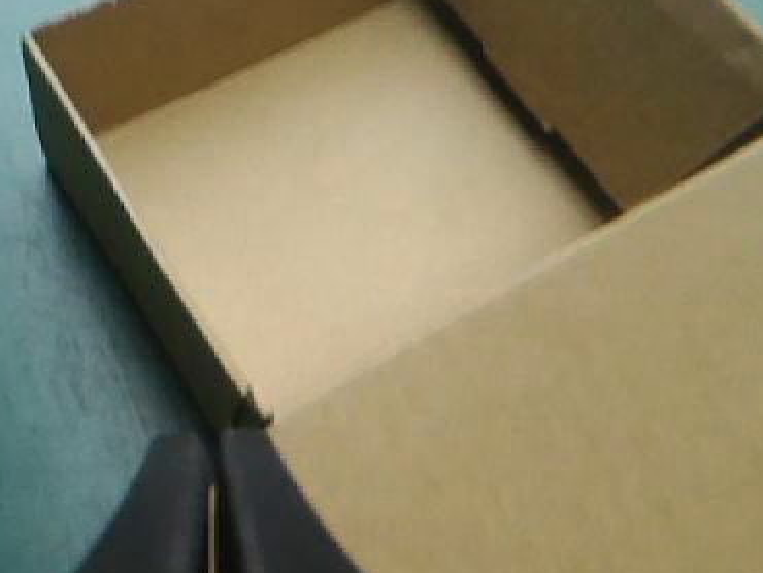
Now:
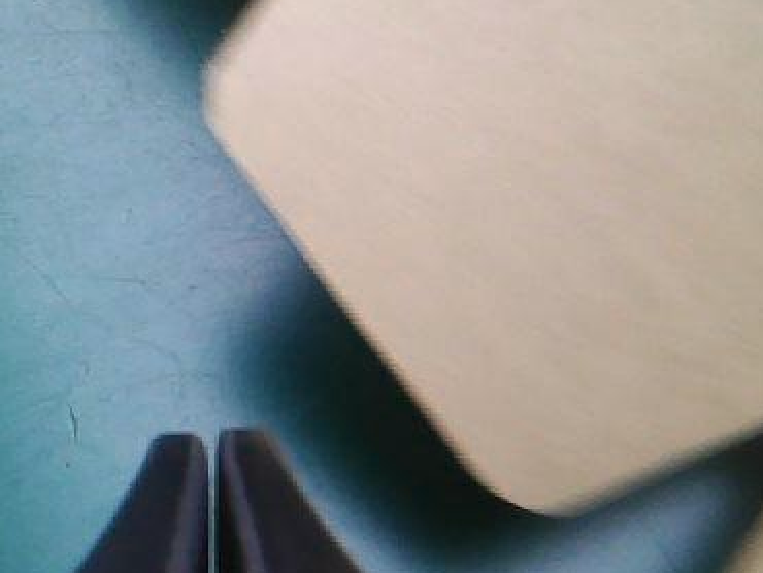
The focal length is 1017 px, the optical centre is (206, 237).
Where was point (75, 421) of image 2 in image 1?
out of view
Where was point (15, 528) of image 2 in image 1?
out of view
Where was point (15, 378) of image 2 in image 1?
out of view
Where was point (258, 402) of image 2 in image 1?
out of view
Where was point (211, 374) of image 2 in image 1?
out of view
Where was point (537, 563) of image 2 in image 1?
out of view
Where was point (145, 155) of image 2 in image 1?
out of view
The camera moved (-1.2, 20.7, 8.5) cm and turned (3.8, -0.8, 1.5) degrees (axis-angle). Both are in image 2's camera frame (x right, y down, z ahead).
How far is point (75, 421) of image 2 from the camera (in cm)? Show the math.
Same point in image 1: out of view, so can't triangulate
Depth ≈ 29.1 cm
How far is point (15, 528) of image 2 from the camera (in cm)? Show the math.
Same point in image 1: out of view, so can't triangulate
Depth ≈ 27.5 cm
